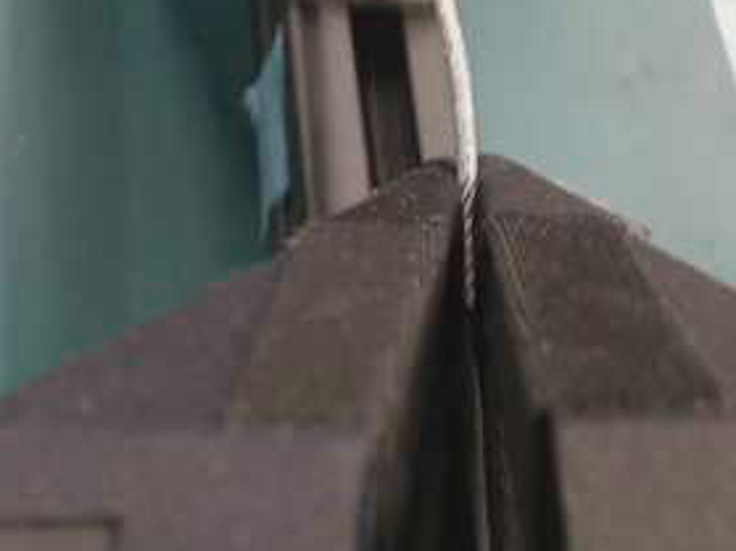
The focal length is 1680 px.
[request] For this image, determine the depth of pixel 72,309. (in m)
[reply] 0.196 m.
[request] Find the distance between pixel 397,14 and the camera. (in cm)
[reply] 18.5 cm.
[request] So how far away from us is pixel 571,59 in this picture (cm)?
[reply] 23.1 cm.
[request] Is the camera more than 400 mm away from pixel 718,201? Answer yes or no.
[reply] No.
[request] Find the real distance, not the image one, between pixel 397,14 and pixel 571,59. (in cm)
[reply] 5.3 cm.
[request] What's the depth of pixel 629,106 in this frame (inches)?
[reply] 9.0 in.
